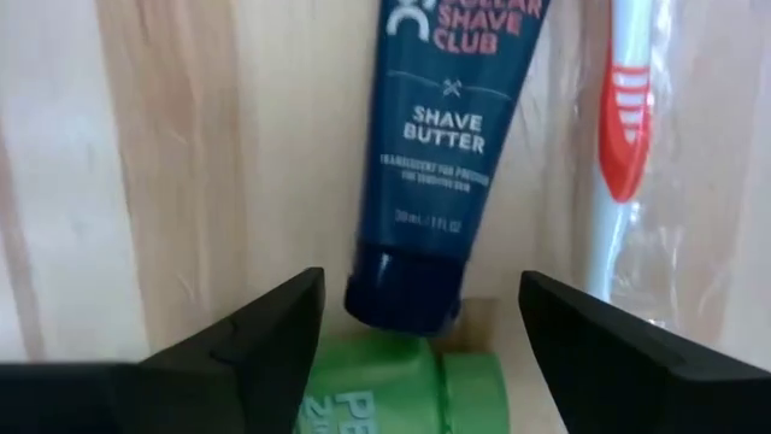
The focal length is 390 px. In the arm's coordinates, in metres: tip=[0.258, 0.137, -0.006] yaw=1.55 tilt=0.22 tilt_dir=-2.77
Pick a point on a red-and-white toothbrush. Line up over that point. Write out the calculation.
Red-and-white toothbrush: pixel (624, 121)
Spot straight below the gripper: (425, 285)
Offset right in the picture ≈ 0.047 m
Offset up in the picture ≈ 0.044 m
Picture right, in the arm's axes = (cos(yaw), sin(yaw)) = (cos(1.55), sin(1.55)) = (0.021, 1.000)
Picture up, in the arm's axes = (-sin(yaw), cos(yaw)) = (-1.000, 0.021)
Move = offset right × picture right + offset up × picture up = 0.047 × (0.021, 1.000) + 0.044 × (-1.000, 0.021) = (-0.043, 0.048) m
New position = tip + move = (0.258, 0.137) + (-0.043, 0.048) = (0.215, 0.185) m
Length of the move = √((-0.043)² + 0.048²) = 0.064 m
Lined up before moving (within 0.02 m)? 0.064 ≥ 0.02, so no
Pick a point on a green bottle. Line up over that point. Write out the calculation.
Green bottle: pixel (386, 386)
Spot straight below the gripper: (425, 285)
Offset right in the picture ≈ -0.010 m
Offset up in the picture ≈ -0.023 m
Picture right, in the arm's axes = (cos(yaw), sin(yaw)) = (cos(1.55), sin(1.55)) = (0.021, 1.000)
Picture up, in the arm's axes = (-sin(yaw), cos(yaw)) = (-1.000, 0.021)
Move = offset right × picture right + offset up × picture up = -0.010 × (0.021, 1.000) + (-0.023) × (-1.000, 0.021) = (0.023, -0.010) m
New position = tip + move = (0.258, 0.137) + (0.023, -0.010) = (0.281, 0.127) m
Length of the move = √(0.023² + (-0.010)²) = 0.025 m
Lined up before moving (within 0.02 m)? 0.025 ≥ 0.02, so no
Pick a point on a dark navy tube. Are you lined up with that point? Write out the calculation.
Dark navy tube: pixel (440, 133)
Spot straight below the gripper: (425, 285)
Offset right in the picture ≈ 0.002 m
Offset up in the picture ≈ 0.041 m
Picture right, in the arm's axes = (cos(yaw), sin(yaw)) = (cos(1.55), sin(1.55)) = (0.021, 1.000)
Picture up, in the arm's axes = (-sin(yaw), cos(yaw)) = (-1.000, 0.021)
Move = offset right × picture right + offset up × picture up = 0.002 × (0.021, 1.000) + 0.041 × (-1.000, 0.021) = (-0.041, 0.003) m
New position = tip + move = (0.258, 0.137) + (-0.041, 0.003) = (0.217, 0.140) m
Length of the move = √((-0.041)² + 0.003²) = 0.041 m
Lined up (within 0.02 m)? 0.041 ≥ 0.02, so no
